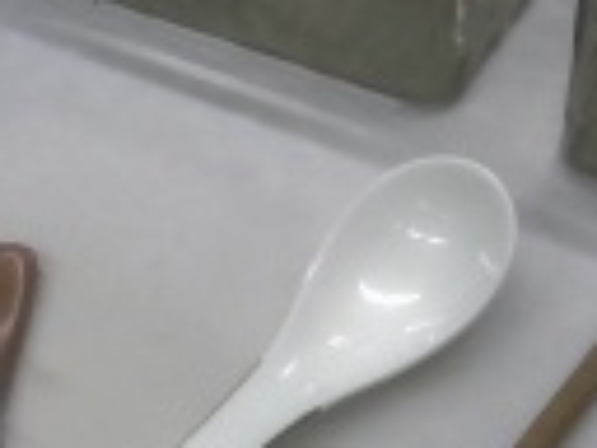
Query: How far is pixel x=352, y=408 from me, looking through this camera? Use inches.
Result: Its depth is about 8.9 inches.
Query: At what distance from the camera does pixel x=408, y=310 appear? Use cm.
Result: Around 24.2 centimetres.
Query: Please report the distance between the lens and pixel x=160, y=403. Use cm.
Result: 23.2 centimetres from the camera.
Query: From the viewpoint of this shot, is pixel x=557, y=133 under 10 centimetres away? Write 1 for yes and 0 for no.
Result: 0
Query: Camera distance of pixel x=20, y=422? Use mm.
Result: Somewhere near 232 millimetres.
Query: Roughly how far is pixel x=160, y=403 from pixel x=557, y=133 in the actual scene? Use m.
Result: Somewhere around 0.127 metres.
